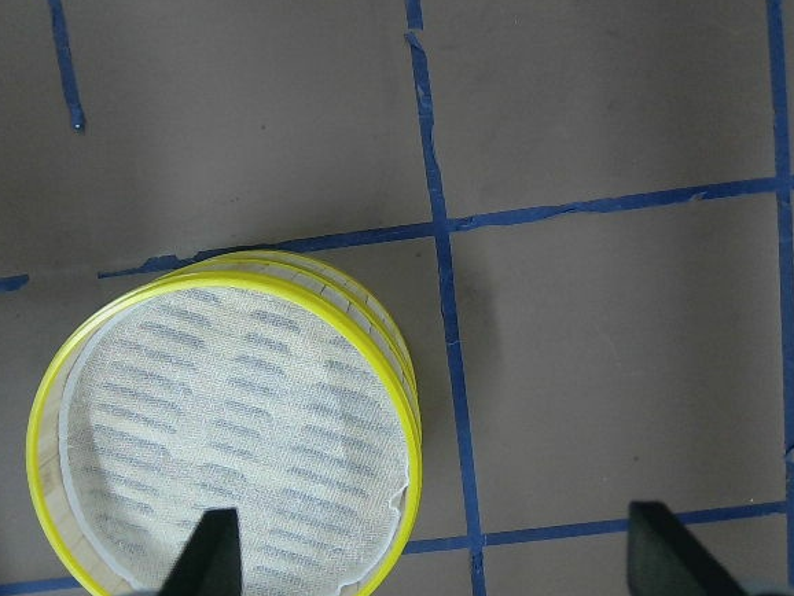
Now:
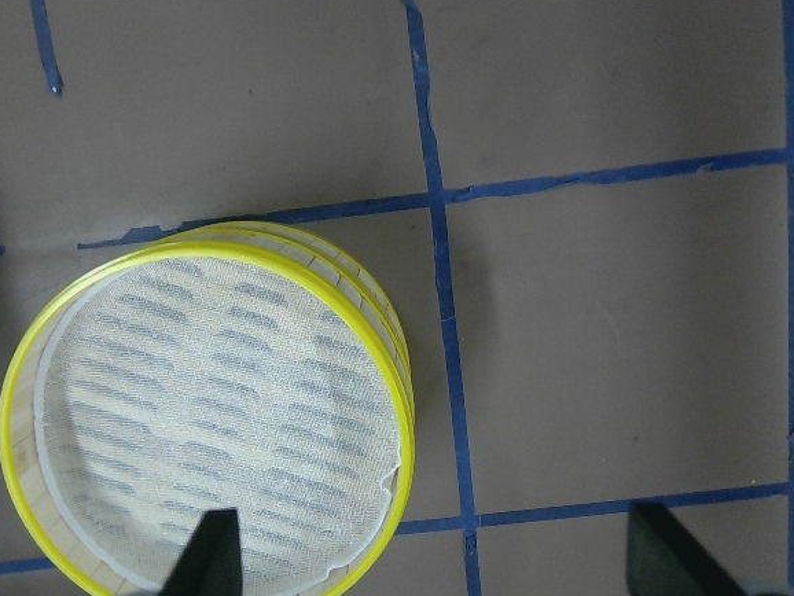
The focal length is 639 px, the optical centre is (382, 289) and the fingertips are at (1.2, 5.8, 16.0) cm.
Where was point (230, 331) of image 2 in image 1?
[245, 356]
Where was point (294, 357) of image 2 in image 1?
[306, 381]
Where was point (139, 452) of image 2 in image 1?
[158, 473]
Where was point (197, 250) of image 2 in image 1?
[214, 280]
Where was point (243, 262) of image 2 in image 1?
[258, 291]
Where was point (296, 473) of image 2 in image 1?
[308, 492]
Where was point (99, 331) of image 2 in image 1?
[121, 357]
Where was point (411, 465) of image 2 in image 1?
[418, 485]
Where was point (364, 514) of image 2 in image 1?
[374, 532]
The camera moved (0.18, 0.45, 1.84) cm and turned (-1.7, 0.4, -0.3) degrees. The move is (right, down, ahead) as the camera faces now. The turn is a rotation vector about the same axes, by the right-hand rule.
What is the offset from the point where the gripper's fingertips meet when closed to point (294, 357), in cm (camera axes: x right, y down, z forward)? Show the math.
In image 1: (306, 381)
Lens distortion: small
Without the rotation = (306, 381) rotated by (1.7, -0.4, 0.3) degrees = (301, 361)
Disparity in x = 301 - 294 = 7 px, too small to triangulate
Depth by eye ≈ 35.9 cm
Right of the camera = (x - centre x) * depth / focal length = (294 - 382) * 35.9 / 639 = -4.9 cm
Down from the camera = (y - centre y) * depth / focal length = (357 - 289) * 35.9 / 639 = 3.8 cm
From the fingertips = (right, down, depth) - fingertips = (-4.9, 3.8, 35.9) - (1.2, 5.8, 16.0) = (-6.1, -2.0, 19.9) cm
Between the fingers? no
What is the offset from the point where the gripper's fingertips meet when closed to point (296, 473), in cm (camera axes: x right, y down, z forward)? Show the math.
In image 1: (308, 492)
Lens distortion: small
Without the rotation = (308, 492) rotated by (1.7, -0.4, 0.3) degrees = (303, 471)
Disparity in x = 303 - 296 = 7 px, too small to triangulate
Depth by eye ≈ 37.5 cm
Right of the camera = (x - centre x) * depth / focal length = (296 - 382) * 37.5 / 639 = -5.0 cm
Down from the camera = (y - centre y) * depth / focal length = (473 - 289) * 37.5 / 639 = 10.8 cm
From the fingertips = (right, down, depth) - fingertips = (-5.0, 10.8, 37.5) - (1.2, 5.8, 16.0) = (-6.2, 5.0, 21.5) cm
Between the fingers? no
